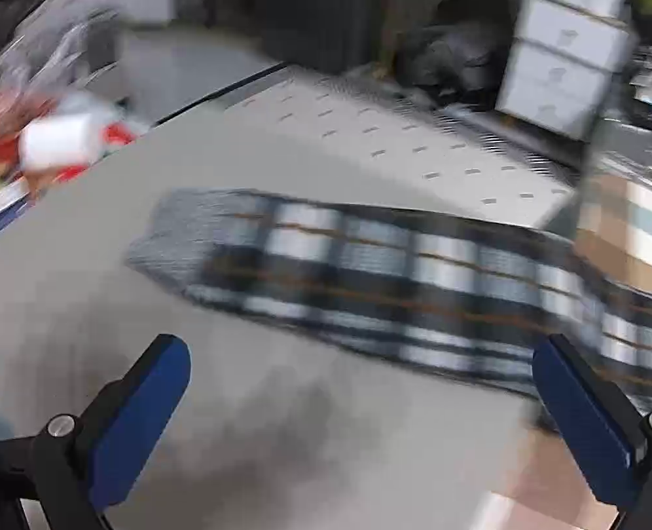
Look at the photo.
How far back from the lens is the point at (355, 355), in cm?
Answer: 18.8
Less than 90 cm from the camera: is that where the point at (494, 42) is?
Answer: No.
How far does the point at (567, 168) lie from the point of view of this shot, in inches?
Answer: 44.7
